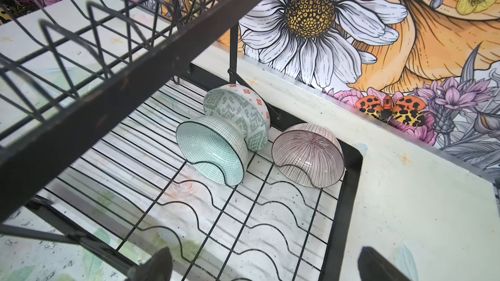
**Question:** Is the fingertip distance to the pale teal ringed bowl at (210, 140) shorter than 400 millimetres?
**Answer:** yes

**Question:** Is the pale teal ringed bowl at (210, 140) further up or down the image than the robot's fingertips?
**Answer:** up

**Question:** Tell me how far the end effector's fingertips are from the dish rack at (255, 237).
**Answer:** 207 millimetres

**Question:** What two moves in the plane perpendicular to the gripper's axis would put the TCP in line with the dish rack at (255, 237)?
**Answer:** left 14 millimetres, then down 152 millimetres

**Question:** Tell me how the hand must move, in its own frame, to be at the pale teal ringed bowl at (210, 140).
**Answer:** left 86 millimetres, then down 36 millimetres, then forward 215 millimetres

